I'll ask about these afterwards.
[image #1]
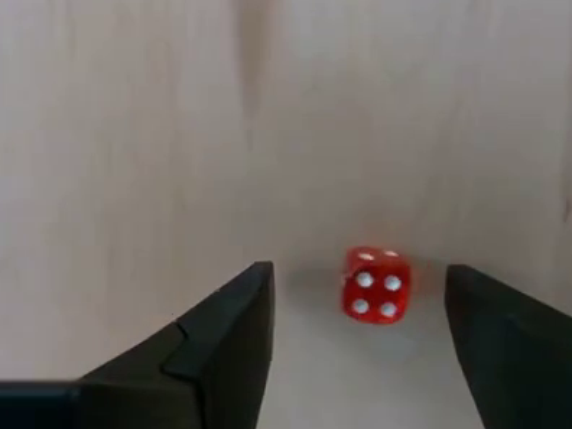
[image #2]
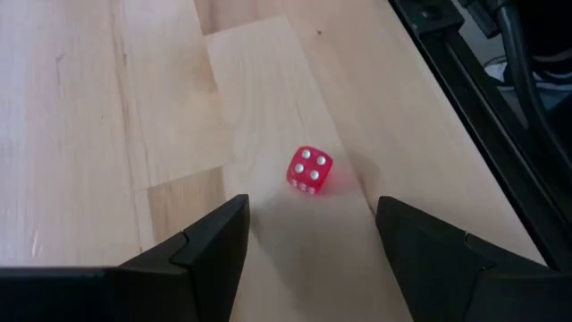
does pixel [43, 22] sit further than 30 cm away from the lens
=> no
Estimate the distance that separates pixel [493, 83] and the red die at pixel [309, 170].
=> 8.6 cm
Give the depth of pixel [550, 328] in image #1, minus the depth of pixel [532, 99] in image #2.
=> -3.7 cm
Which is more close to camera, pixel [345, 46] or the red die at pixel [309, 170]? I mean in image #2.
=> the red die at pixel [309, 170]
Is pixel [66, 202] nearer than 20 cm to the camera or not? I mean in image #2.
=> yes
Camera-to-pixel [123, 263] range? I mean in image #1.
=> 11.7 cm
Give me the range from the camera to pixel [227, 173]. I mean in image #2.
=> 11.6 cm
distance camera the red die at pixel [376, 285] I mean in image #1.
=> 10.1 cm
